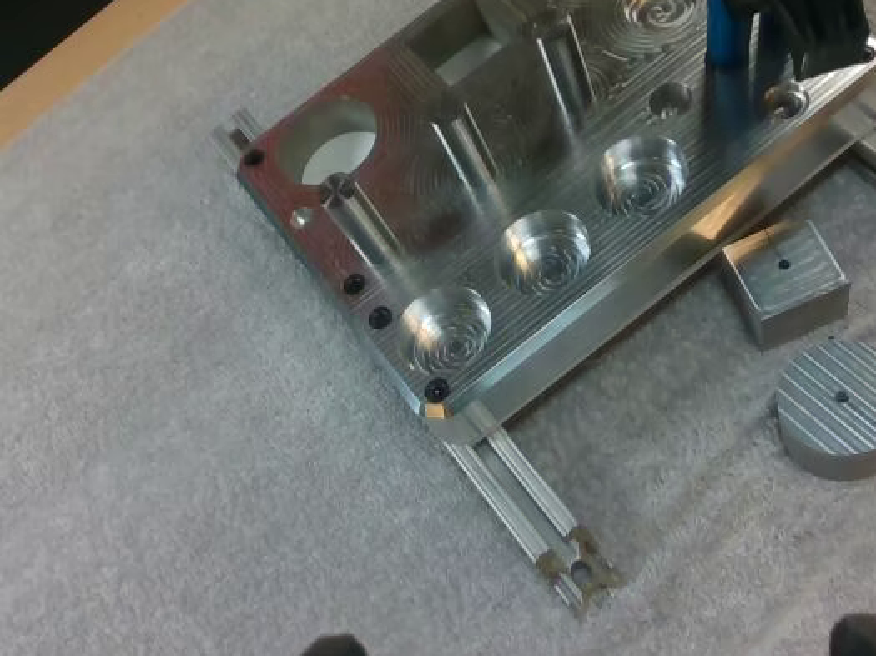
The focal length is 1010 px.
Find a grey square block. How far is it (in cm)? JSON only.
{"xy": [785, 277], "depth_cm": 42.2}
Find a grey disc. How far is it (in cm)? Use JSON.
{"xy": [843, 393], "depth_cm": 39.6}
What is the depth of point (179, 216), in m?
0.553
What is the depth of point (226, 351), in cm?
50.7
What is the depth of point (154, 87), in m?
0.601
